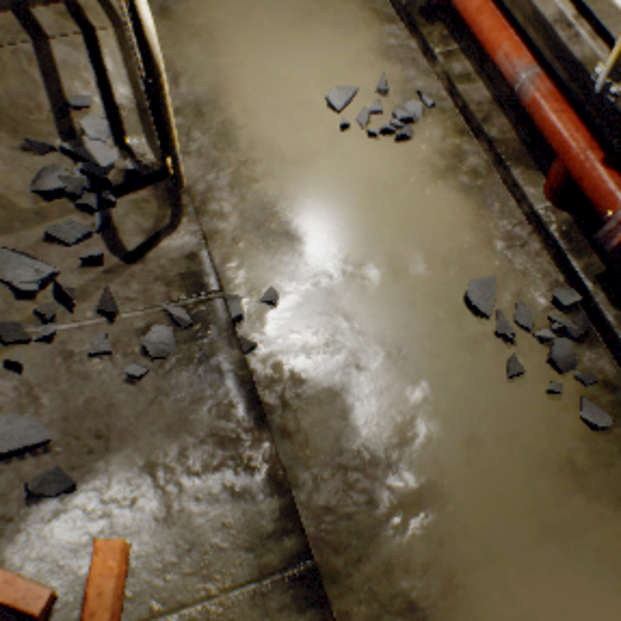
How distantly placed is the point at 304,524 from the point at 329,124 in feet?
7.35

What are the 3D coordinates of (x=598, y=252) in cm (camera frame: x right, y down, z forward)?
(136, -28, 316)

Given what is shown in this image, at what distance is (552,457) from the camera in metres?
2.97

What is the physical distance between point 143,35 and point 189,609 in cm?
207

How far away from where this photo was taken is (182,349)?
3.04m

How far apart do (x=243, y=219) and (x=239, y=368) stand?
36.1 inches

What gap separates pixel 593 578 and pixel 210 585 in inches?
59.0

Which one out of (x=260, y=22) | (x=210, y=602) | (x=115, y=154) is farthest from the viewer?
(x=260, y=22)

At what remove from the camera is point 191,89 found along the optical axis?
4.05m

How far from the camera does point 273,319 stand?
10.8ft

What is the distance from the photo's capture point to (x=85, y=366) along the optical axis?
9.62 ft

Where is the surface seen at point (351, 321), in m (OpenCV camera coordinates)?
(0.21, 0.05, 3.29)

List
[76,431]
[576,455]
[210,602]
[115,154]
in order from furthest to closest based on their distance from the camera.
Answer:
[115,154] → [576,455] → [76,431] → [210,602]

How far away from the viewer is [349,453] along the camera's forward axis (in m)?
2.96

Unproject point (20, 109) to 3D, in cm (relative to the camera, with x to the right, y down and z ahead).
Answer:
(-142, -100, 350)

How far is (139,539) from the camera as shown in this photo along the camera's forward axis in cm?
260

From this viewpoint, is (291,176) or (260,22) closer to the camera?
(291,176)

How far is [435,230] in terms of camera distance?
3.58 meters

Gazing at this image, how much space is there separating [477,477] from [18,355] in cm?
193

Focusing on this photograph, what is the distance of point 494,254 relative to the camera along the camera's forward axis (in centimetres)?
351

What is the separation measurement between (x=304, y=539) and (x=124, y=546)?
65 cm

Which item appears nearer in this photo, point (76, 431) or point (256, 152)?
point (76, 431)

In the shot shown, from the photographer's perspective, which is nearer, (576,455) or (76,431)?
(76,431)
